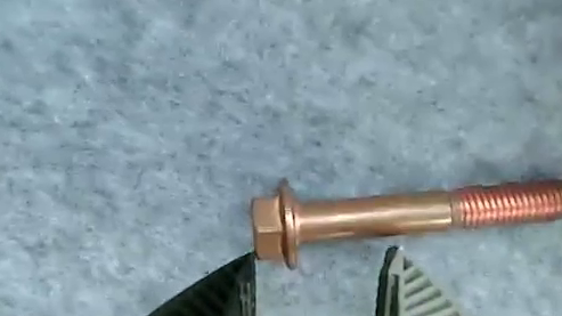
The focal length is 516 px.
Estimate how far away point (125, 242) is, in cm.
12.5
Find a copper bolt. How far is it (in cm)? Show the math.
Pixel: (407, 215)
Endpoints: (252, 225), (525, 222)
Span in the image = sqrt((525 - 252)**2 + (225 - 222)**2) = 273 px
True span ~ 6.1 cm
Depth = focal length * true span / span in the image = 516 * 6.1 / 273 = 11.5 cm
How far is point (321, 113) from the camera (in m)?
0.11
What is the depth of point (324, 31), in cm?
10.4
